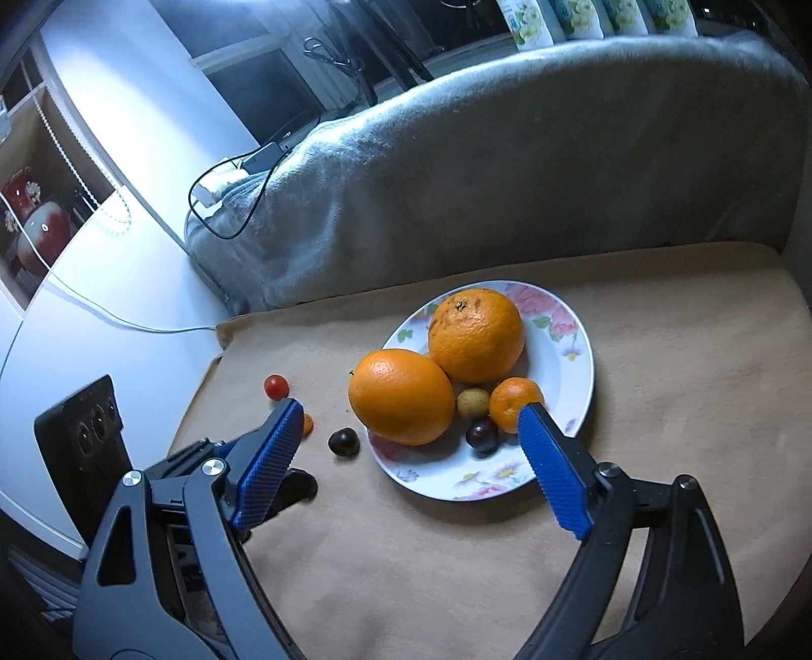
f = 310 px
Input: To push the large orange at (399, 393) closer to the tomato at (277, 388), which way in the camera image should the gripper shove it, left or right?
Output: Left
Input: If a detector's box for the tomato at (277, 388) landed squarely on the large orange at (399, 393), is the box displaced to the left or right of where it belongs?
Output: Right
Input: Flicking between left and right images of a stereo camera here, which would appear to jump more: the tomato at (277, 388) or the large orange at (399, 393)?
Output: The large orange
